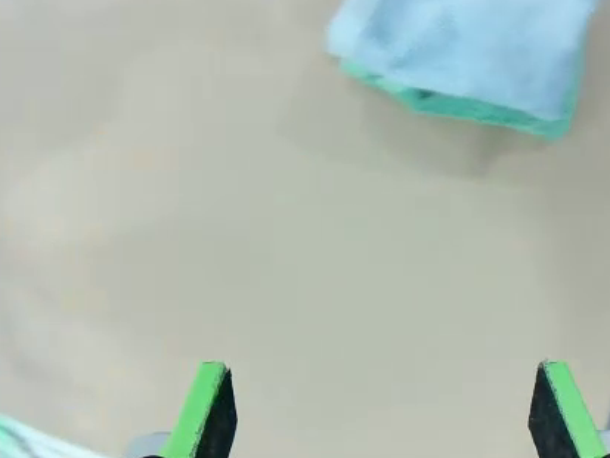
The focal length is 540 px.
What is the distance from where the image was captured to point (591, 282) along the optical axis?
1.327 feet

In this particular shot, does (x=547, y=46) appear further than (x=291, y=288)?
No

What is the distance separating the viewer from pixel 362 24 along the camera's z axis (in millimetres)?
375

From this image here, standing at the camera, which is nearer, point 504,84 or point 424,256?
point 504,84

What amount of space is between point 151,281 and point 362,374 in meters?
0.218

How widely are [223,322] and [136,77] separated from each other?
0.244m

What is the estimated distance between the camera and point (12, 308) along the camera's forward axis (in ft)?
1.819

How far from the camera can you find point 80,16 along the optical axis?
0.481m

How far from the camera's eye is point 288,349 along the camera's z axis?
47.6 centimetres

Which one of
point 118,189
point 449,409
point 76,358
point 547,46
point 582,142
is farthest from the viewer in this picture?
point 76,358

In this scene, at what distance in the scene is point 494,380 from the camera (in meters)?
0.436

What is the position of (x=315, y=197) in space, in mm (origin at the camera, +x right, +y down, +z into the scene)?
(8, -27, 451)

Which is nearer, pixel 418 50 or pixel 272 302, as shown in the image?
pixel 418 50

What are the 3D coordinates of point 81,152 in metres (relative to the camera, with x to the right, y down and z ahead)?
(-0.225, -0.075, 0.500)

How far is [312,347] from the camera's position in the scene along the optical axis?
0.471 m

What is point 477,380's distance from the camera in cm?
43.9

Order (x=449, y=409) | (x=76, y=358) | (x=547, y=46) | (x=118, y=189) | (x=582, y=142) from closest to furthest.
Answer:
1. (x=547, y=46)
2. (x=582, y=142)
3. (x=449, y=409)
4. (x=118, y=189)
5. (x=76, y=358)

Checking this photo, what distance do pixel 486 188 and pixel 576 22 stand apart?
154mm

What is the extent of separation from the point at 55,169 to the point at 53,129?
0.134 ft

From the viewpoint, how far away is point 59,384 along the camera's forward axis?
55.3 centimetres

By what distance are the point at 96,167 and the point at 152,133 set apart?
0.072 metres

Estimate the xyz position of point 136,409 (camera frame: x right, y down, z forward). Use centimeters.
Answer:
(-18.3, 19.1, 53.0)

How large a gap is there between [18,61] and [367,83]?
0.380 meters
